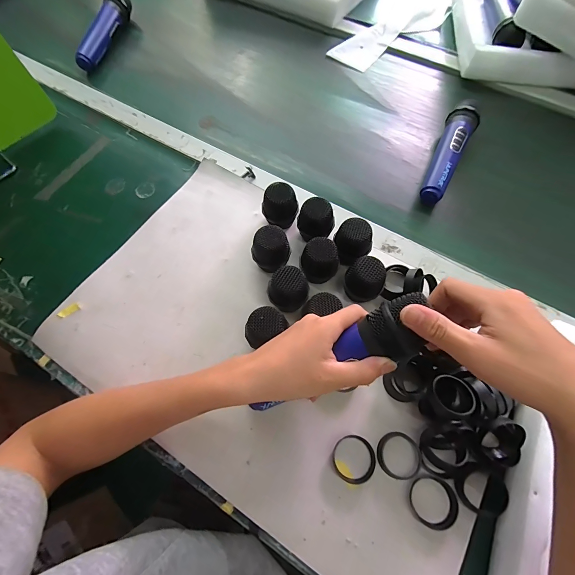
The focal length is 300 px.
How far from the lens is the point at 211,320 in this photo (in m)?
0.377

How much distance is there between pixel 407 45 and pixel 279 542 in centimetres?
85.5

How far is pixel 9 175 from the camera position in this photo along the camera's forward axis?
46.7 cm

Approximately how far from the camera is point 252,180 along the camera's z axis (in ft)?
1.521

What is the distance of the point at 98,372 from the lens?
0.355m

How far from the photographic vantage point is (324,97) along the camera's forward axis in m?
0.564

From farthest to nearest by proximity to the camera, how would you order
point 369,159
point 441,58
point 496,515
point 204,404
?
point 441,58 → point 369,159 → point 496,515 → point 204,404

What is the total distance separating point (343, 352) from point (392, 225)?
0.864 feet

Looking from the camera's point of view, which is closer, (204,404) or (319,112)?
(204,404)

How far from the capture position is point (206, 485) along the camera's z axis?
312mm

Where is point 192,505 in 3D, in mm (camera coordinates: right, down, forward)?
(-135, 311, 430)

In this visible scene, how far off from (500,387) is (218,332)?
283mm

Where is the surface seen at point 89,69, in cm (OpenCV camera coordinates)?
(-38.7, -42.7, 58.9)

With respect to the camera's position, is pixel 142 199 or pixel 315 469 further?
pixel 142 199

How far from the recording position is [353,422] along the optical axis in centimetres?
32.7

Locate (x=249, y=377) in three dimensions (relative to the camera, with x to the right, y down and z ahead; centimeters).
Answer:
(-3.2, 7.6, 25.6)

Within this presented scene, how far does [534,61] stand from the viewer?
524 mm

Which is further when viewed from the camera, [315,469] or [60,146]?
[60,146]

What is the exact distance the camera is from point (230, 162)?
1.561 feet

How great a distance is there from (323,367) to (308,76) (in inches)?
23.08

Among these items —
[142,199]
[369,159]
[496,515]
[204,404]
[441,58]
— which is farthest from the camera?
[441,58]

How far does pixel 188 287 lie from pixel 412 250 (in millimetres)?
307

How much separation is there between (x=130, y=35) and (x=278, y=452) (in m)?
0.833
